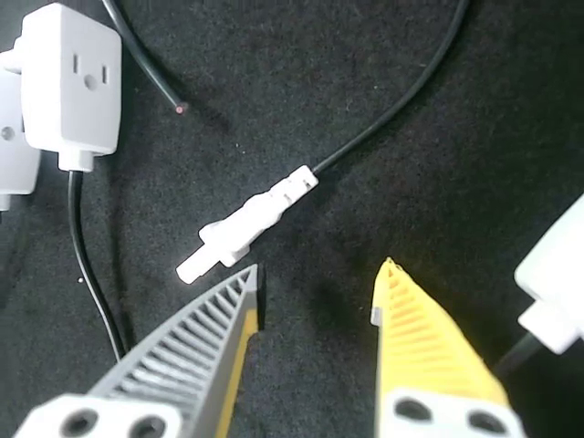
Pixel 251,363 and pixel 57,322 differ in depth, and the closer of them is pixel 251,363.
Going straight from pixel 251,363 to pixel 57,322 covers 9.1 centimetres.
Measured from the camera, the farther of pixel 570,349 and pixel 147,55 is pixel 147,55.
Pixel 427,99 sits 12.9 centimetres from the camera.
